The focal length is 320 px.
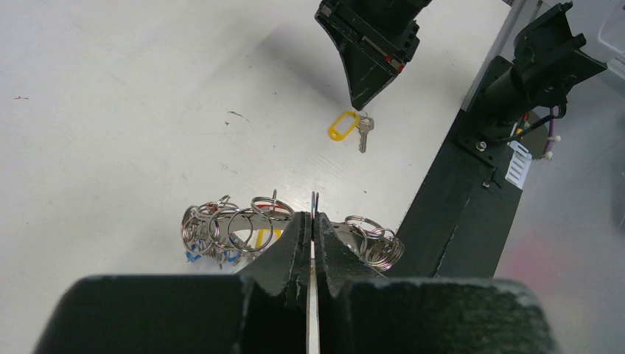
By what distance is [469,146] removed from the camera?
1.416 ft

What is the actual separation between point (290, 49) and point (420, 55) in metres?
0.200

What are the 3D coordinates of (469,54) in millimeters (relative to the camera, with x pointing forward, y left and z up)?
(504, -242, 199)

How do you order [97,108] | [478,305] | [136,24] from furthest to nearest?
1. [136,24]
2. [97,108]
3. [478,305]

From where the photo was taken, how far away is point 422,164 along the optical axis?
1.347ft

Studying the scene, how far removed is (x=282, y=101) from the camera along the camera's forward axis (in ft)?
1.293

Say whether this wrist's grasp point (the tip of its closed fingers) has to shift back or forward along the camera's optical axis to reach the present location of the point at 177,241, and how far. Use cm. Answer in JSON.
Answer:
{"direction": "forward", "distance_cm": 16.2}

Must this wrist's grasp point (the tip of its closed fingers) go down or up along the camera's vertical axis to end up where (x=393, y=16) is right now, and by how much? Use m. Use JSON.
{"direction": "up", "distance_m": 0.161}

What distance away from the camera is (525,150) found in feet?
1.520

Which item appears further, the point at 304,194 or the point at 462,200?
the point at 462,200

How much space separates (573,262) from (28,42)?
0.700m

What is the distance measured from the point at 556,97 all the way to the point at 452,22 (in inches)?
9.24

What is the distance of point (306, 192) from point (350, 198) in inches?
2.03

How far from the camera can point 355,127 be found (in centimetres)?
40.5

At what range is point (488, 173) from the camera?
43.0 cm

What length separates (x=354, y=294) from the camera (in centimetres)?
3.3

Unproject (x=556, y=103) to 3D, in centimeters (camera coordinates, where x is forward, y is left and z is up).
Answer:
(36.9, -28.0, 8.9)

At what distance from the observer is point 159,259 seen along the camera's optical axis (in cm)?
30.2

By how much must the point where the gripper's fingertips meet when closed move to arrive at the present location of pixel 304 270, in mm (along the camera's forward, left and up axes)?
(-64, 2, -6)

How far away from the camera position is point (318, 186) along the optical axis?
36.6cm

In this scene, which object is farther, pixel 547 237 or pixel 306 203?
pixel 547 237

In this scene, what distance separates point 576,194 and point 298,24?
467 millimetres

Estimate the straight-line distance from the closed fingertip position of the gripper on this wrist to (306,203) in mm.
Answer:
207

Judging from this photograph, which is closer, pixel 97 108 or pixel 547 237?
pixel 97 108

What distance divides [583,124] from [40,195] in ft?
2.398

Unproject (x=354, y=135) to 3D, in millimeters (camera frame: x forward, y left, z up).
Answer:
(402, -48, 55)

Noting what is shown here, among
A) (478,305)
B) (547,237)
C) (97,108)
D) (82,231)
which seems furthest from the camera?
(547,237)
